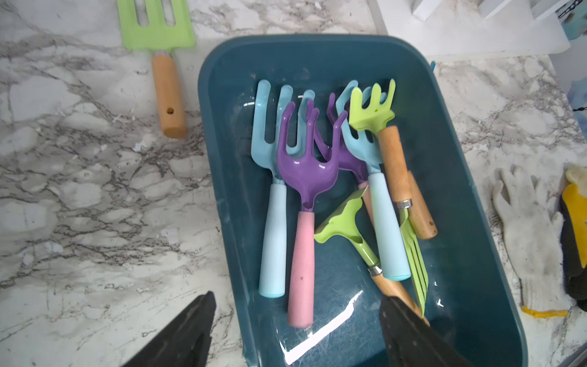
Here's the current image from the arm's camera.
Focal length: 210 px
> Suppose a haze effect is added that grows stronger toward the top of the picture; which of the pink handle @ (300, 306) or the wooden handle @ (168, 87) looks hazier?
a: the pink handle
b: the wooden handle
b
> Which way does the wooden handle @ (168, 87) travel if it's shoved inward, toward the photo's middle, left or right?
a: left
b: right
b
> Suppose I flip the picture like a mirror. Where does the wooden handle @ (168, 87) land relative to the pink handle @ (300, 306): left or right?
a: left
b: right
b
